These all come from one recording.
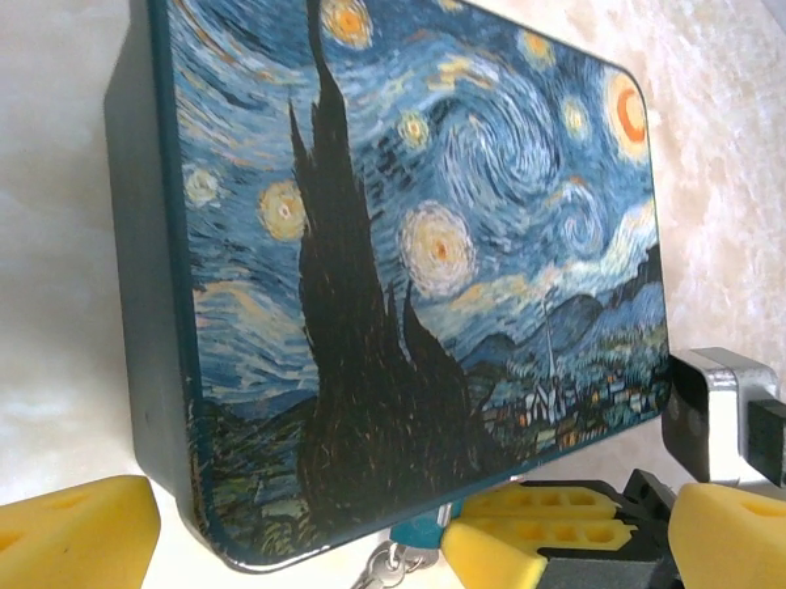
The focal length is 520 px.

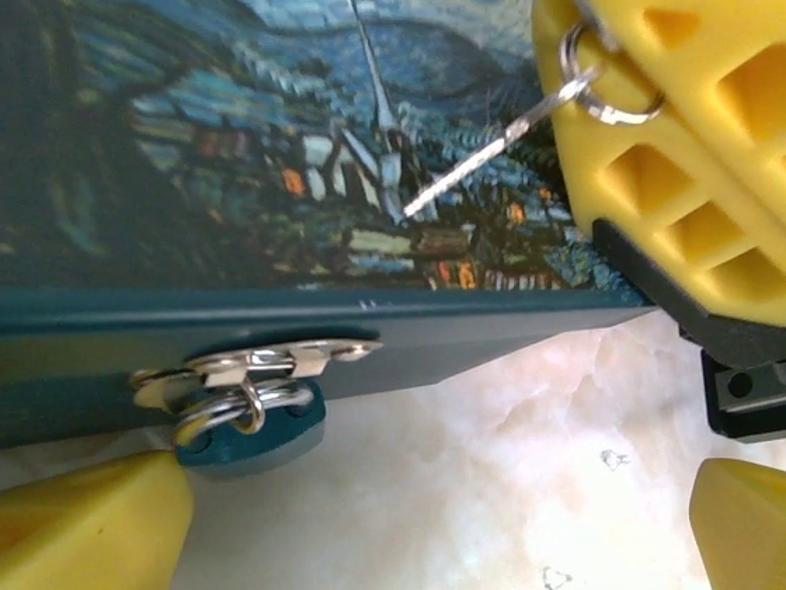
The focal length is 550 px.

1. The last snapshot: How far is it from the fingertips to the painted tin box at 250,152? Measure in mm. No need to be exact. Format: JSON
{"answer_mm": 62}
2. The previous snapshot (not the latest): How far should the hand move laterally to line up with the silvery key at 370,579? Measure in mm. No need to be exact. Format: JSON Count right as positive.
{"right_mm": -17}
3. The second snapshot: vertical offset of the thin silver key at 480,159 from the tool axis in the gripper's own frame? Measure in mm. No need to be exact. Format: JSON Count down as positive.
{"down_mm": -53}
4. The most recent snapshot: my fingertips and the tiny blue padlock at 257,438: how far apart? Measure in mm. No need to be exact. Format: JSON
{"answer_mm": 31}
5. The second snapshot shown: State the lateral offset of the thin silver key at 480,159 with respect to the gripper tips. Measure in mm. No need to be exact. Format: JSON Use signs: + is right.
{"right_mm": 5}
